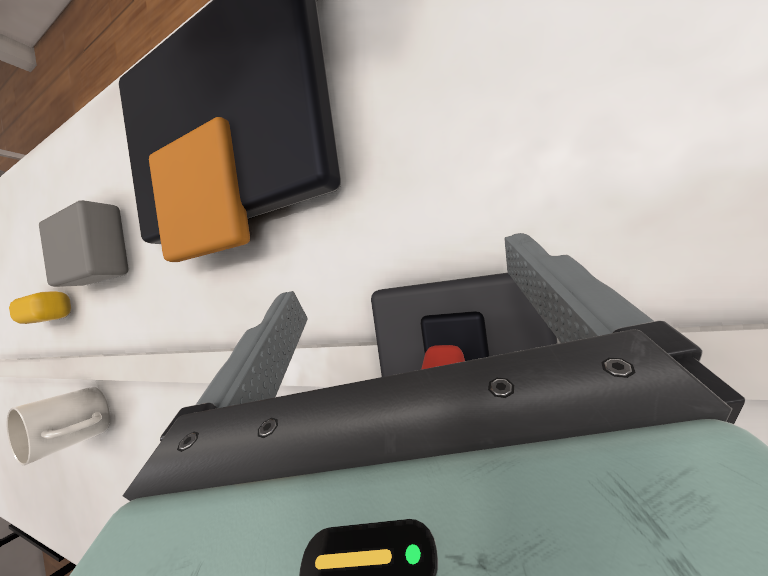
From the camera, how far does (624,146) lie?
19.2 centimetres

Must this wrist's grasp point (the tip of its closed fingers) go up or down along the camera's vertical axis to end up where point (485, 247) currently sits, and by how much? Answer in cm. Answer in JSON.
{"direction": "up", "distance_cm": 2.9}

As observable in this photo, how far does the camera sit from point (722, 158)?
174mm

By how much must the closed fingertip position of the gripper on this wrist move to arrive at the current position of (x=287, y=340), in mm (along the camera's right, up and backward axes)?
(-53, -28, 15)

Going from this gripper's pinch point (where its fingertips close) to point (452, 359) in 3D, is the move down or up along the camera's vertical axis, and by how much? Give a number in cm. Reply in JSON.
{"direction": "down", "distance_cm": 4.8}

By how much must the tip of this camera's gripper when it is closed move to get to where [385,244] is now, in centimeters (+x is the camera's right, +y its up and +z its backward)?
(-0.6, 3.7, -11.7)

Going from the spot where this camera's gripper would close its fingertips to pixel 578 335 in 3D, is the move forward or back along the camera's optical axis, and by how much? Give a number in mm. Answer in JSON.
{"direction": "back", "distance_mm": 66}

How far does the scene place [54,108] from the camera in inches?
91.53

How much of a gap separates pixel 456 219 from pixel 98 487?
0.813 m

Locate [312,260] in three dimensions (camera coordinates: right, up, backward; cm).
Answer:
(-7.6, 2.9, -30.6)

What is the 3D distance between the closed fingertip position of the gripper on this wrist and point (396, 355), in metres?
0.111

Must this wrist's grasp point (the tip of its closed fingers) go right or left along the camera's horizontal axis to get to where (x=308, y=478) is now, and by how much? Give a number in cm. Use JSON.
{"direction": "left", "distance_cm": 2.0}

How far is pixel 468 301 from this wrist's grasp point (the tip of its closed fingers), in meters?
0.087

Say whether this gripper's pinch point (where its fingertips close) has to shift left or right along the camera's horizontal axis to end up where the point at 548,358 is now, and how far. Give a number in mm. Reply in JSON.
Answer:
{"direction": "right", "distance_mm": 26}

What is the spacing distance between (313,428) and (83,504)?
89.6 centimetres

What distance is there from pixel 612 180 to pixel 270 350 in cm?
23.8

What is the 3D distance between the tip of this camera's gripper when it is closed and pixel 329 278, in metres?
0.159

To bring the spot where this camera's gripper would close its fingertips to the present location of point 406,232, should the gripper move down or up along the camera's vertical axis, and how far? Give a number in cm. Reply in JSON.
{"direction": "up", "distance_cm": 4.6}

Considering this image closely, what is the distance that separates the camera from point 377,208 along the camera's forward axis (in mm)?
270

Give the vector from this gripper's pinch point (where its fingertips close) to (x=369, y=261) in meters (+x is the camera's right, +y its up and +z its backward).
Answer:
(-0.021, 0.022, -0.125)
